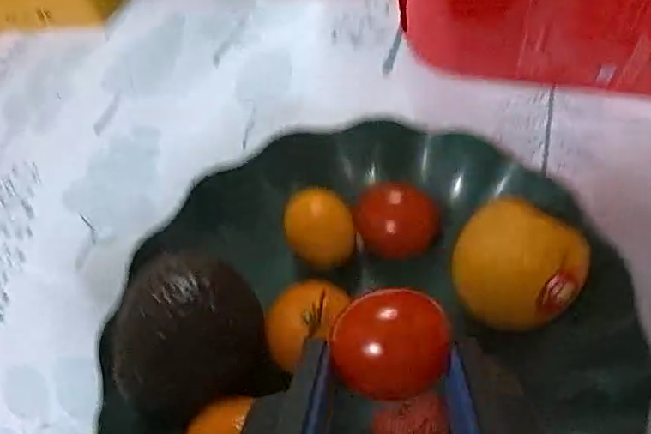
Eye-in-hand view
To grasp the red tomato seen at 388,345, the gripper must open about 1.1 inches.
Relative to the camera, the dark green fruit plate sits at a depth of 8.1 inches.
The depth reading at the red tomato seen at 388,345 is 4.5 inches.
